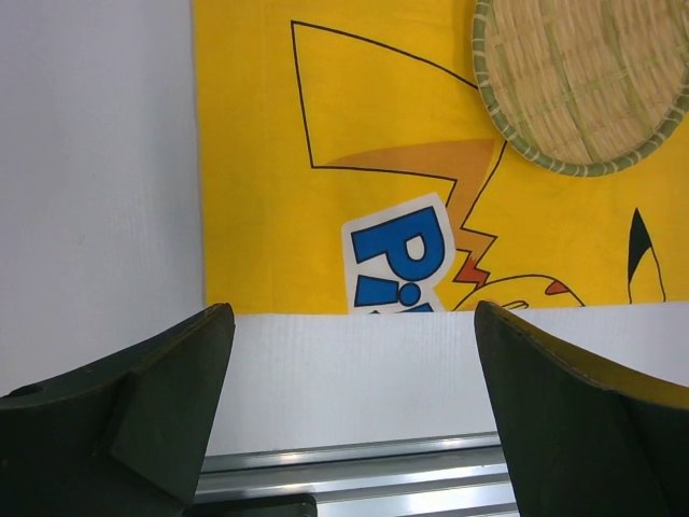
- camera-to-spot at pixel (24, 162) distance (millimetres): 253
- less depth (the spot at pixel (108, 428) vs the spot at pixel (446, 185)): spot at pixel (108, 428)
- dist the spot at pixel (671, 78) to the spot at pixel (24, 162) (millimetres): 442
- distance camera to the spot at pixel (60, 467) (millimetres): 64
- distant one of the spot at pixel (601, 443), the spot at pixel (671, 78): spot at pixel (671, 78)
